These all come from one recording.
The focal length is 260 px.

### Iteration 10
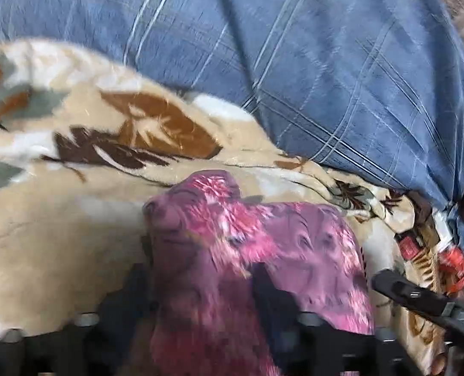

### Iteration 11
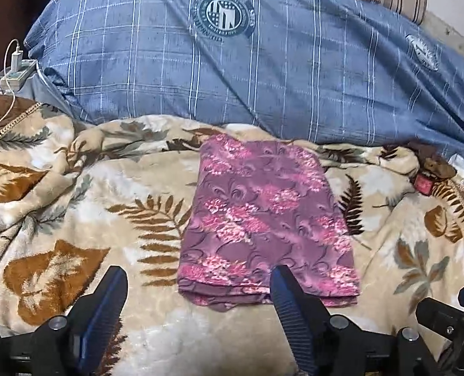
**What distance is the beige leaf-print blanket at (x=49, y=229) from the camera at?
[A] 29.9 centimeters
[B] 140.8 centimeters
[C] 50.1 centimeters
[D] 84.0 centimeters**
A

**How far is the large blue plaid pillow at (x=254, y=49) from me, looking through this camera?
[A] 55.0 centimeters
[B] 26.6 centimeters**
A

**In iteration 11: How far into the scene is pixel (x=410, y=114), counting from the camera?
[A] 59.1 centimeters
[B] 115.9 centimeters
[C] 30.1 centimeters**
A

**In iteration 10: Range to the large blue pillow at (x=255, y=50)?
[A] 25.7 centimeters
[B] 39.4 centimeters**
A

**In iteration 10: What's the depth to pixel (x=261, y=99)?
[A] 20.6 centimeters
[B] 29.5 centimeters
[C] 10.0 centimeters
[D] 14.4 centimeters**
B

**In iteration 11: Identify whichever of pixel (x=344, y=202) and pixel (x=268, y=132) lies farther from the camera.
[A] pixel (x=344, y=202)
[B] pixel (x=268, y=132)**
B

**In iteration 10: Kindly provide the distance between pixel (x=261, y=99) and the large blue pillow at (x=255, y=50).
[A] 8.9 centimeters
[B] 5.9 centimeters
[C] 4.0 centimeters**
B

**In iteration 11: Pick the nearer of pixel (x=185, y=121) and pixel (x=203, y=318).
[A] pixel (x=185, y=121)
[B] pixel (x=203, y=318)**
B

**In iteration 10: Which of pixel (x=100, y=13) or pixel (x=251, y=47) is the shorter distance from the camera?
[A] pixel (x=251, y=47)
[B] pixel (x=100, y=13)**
B

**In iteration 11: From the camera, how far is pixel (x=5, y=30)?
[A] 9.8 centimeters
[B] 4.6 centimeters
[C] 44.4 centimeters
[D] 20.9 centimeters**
C

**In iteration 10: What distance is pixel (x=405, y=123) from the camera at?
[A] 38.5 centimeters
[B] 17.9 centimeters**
A

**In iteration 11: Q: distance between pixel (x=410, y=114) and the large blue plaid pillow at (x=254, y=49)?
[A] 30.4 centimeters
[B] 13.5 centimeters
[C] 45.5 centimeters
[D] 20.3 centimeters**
C

